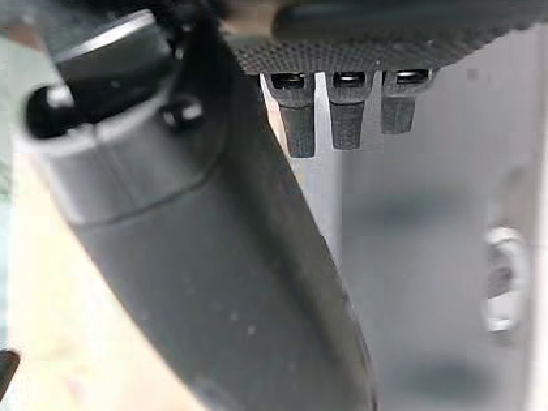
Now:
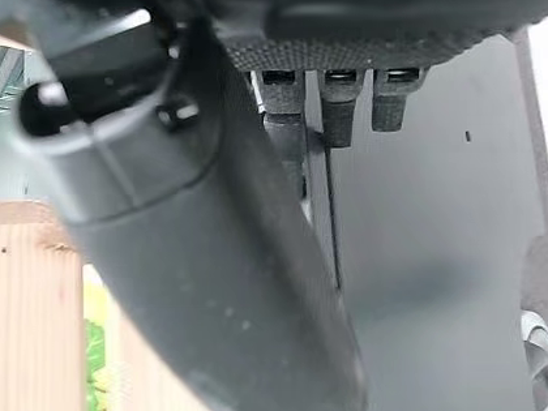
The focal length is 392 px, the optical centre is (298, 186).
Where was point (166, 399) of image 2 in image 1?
hidden
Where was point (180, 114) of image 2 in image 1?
on the gripper
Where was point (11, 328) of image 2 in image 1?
hidden
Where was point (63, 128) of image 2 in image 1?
on the gripper
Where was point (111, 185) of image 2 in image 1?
on the gripper
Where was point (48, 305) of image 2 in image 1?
hidden
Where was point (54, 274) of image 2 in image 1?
hidden
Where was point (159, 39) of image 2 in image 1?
on the gripper
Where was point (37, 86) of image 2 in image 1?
on the gripper
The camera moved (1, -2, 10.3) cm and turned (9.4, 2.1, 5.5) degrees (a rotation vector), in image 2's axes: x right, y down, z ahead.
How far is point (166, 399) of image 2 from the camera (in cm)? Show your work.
Same point in image 1: hidden, so can't triangulate
Estimated depth ≈ 21.2 cm
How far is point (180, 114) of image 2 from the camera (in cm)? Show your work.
Same point in image 1: it moves with the camera, so can't triangulate
Estimated depth ≈ 5.2 cm
